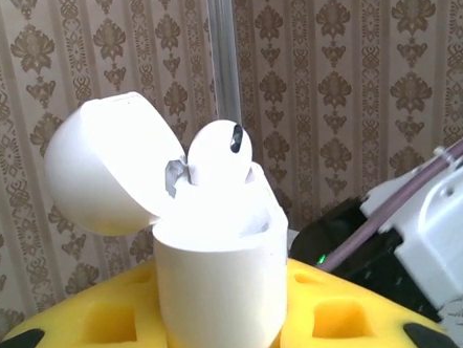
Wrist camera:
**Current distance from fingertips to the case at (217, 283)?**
0.038 m in a straight line.

